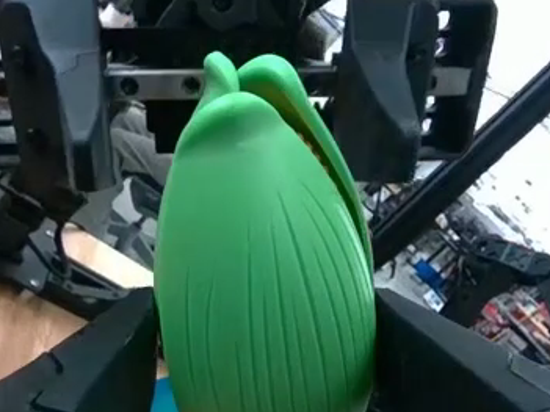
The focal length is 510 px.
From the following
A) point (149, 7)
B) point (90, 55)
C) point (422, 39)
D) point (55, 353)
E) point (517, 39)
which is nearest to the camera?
point (55, 353)

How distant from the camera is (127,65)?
0.606ft

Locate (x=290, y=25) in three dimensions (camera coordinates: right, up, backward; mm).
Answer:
(5, 68, -197)

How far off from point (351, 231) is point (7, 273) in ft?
1.763

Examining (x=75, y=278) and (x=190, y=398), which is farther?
(x=75, y=278)

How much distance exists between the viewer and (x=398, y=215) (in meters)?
0.613

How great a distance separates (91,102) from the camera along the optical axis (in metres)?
0.118

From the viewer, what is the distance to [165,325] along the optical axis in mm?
88

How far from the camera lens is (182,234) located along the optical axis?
0.086 metres

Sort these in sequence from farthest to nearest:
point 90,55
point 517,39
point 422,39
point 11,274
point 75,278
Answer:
point 517,39, point 75,278, point 11,274, point 422,39, point 90,55

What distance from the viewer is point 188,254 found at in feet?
0.279

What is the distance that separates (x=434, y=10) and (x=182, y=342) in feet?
0.445

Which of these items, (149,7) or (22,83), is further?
(149,7)

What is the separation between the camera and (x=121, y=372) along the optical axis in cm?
7.4

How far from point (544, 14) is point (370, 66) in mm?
4067

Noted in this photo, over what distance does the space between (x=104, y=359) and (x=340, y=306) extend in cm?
3.9

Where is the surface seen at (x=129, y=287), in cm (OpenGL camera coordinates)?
(-21.3, -11.8, -71.8)

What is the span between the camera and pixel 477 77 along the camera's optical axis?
0.630 ft

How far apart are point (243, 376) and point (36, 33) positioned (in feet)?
0.341

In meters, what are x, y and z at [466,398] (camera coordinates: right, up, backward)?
(0.027, -0.027, -0.073)

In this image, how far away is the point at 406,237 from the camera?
24.33 inches
